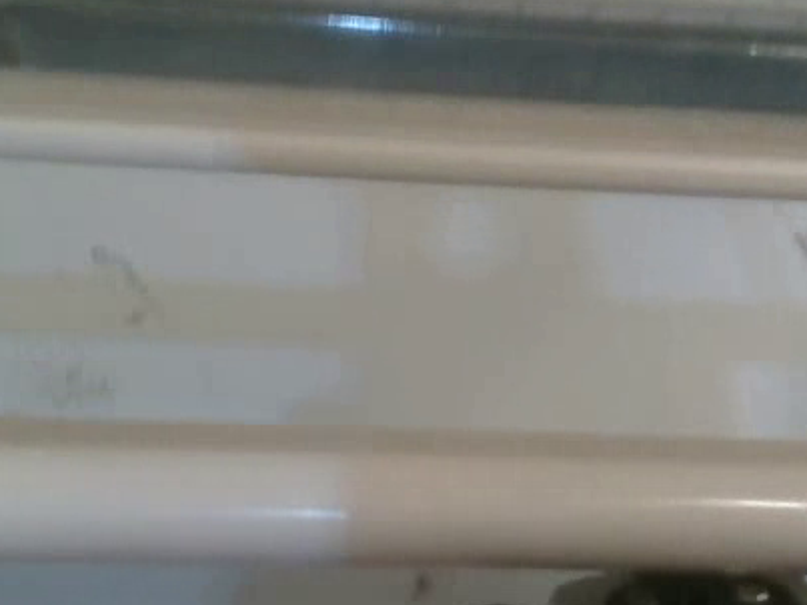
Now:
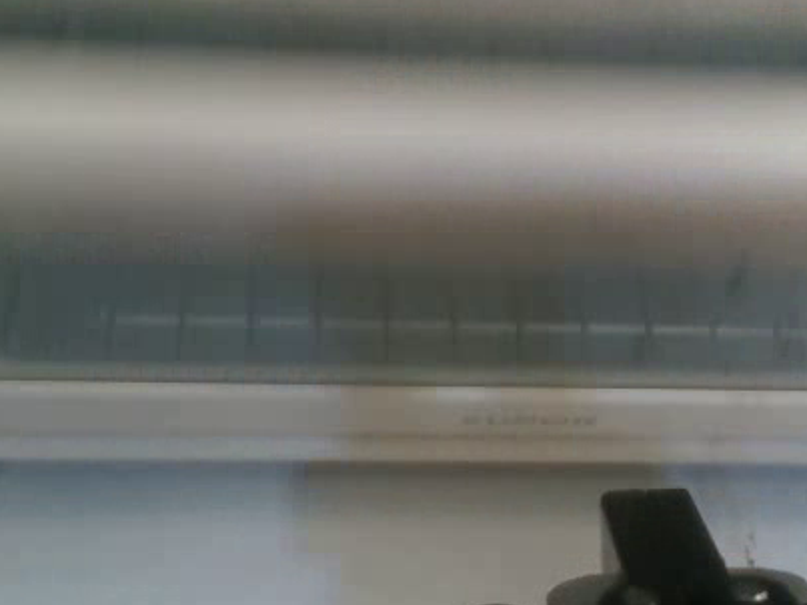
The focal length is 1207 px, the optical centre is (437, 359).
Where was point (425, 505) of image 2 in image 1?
[439, 88]
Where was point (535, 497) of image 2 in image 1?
[557, 86]
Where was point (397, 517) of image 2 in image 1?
[408, 98]
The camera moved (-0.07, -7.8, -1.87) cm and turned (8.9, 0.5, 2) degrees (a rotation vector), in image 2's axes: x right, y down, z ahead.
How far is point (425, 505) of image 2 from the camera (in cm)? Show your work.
Match in image 1: (439, 88)
Lens distortion: small
Corrected for the turn = (439, 88) rotated by (-8.9, -0.5, -2) degrees = (423, 280)
Shift in y = 280 - 505 = -225 px
Pixels from centre = 280 - 359 = -79 px
Depth = (focal length * move down - pixels from centre * move ahead) / shift = (1207 * (-7.8) - (-79) * (-1.87)) / (-225) = (-9414.6 - 147.73) / (-225) = -9562.33 / (-225) = 42.5 cm
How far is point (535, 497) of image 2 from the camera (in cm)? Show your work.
Match in image 1: (557, 86)
Lens distortion: small
Corrected for the turn = (557, 86) rotated by (-8.9, -0.5, -2) degrees = (538, 274)
Shift in y = 274 - 497 = -223 px
Pixels from centre = 274 - 359 = -85 px
Depth = (focal length * move down - pixels from centre * move ahead) / shift = (1207 * (-7.8) - (-85) * (-1.87)) / (-223) = (-9414.6 - 158.95) / (-223) = -9573.55 / (-223) = 42.9 cm
